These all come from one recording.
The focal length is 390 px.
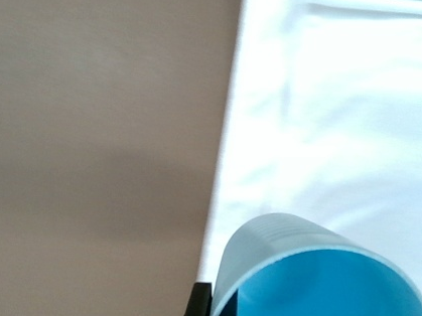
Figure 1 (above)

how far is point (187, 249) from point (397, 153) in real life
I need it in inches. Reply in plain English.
Close to 7.0 inches.
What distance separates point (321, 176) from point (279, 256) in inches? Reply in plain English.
Around 6.8 inches.
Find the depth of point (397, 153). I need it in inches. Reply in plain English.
It's 11.3 inches away.
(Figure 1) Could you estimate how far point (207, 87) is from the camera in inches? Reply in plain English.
I'd estimate 11.3 inches.
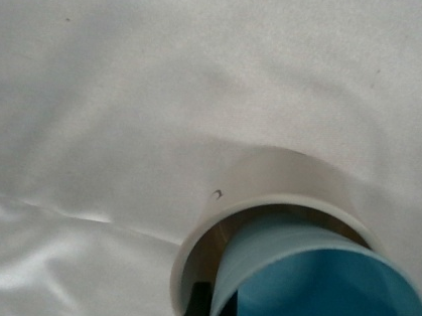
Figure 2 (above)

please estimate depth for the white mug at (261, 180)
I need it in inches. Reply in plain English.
Close to 7.9 inches.
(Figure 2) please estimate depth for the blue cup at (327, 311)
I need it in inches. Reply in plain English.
The depth is 7.4 inches.
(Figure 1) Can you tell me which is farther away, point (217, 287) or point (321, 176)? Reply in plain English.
Point (321, 176) is the more distant one.
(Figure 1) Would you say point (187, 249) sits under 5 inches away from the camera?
No.
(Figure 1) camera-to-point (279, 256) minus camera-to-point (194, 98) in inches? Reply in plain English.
Roughly -6.1 inches.
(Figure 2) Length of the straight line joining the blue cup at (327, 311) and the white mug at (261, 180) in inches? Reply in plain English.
Close to 2.9 inches.
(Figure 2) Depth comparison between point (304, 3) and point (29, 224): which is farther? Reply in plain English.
Point (29, 224) is more distant.
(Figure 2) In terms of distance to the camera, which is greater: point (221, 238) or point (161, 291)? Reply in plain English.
My answer is point (161, 291).
